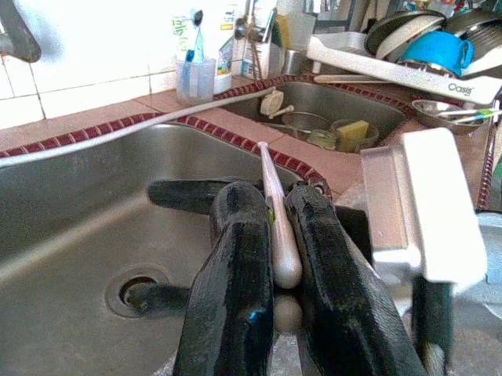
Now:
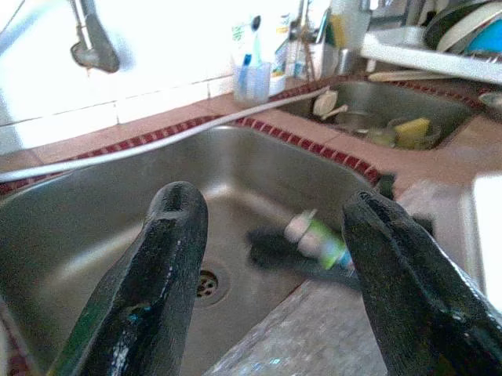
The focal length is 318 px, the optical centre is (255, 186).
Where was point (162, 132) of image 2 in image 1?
[96, 130]
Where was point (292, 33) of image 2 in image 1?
[238, 30]
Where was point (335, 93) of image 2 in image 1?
[281, 93]
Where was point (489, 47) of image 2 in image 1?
[421, 57]
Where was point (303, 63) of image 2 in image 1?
[249, 61]
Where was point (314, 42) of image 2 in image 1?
[260, 41]
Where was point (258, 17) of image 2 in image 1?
[200, 12]
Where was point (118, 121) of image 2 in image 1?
[43, 116]
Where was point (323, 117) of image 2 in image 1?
[270, 117]
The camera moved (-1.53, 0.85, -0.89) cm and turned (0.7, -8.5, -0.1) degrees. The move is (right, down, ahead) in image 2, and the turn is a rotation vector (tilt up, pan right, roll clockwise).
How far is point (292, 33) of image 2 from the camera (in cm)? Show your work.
Match in image 1: (238, 30)
Lens distortion: small
With the camera's turn undone = (238, 30) rotated by (-0.7, 8.5, 0.1) degrees = (286, 34)
Shift in x = 286 - 292 = -6 px, too small to triangulate
Estimated depth ≈ 72.7 cm
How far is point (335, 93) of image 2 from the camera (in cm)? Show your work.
Match in image 1: (281, 93)
Lens distortion: small
With the camera's turn undone = (281, 93) rotated by (-0.7, 8.5, 0.1) degrees = (329, 95)
Shift in x = 329 - 335 = -6 px, too small to triangulate
Estimated depth ≈ 78.8 cm
